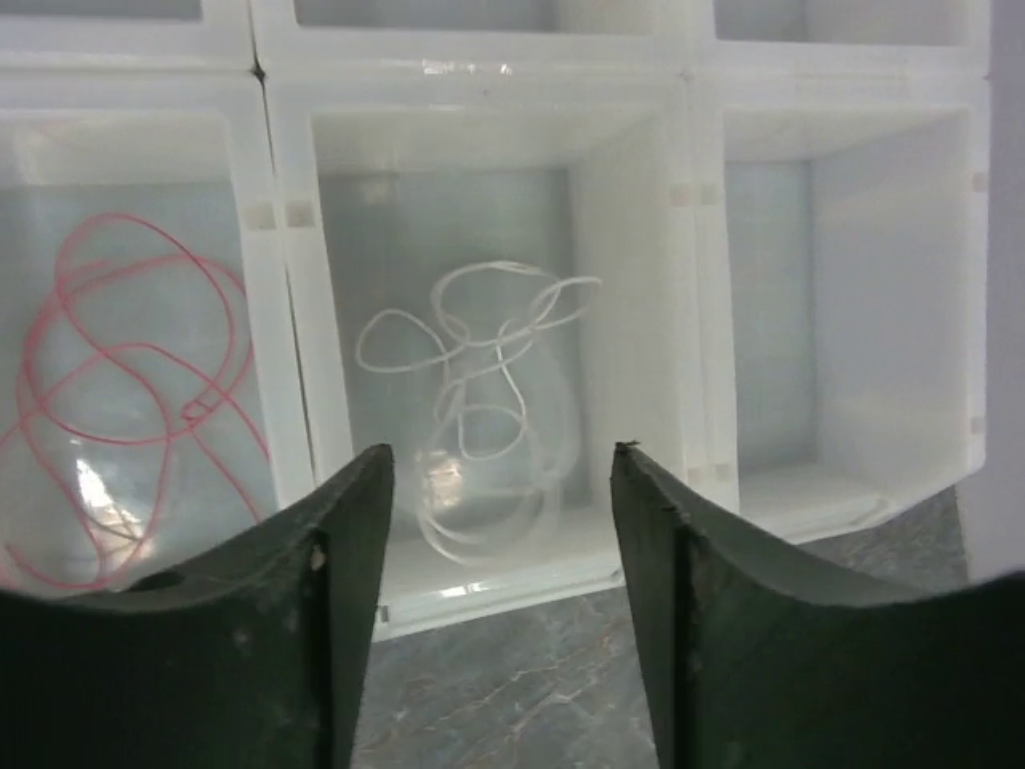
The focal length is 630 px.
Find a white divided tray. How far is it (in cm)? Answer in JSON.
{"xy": [414, 180], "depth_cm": 24.1}
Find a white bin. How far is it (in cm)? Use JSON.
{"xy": [841, 223], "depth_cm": 27.6}
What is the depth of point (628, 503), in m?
0.131
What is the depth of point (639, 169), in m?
0.203
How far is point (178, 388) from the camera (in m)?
0.228
